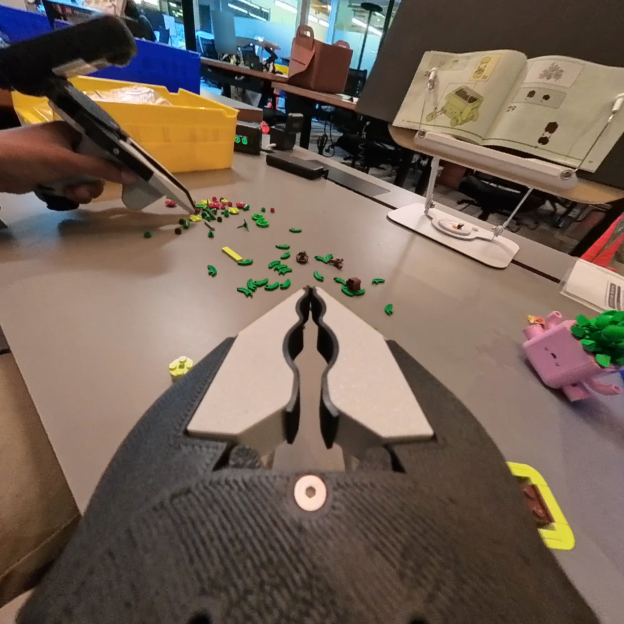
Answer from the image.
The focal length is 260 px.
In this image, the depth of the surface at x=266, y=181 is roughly 54 centimeters.
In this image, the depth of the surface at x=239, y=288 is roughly 27 centimeters.
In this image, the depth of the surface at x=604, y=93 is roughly 30 centimeters.
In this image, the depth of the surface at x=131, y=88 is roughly 50 centimeters.
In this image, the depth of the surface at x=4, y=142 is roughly 25 centimeters.
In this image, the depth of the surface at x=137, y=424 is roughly 7 centimeters.
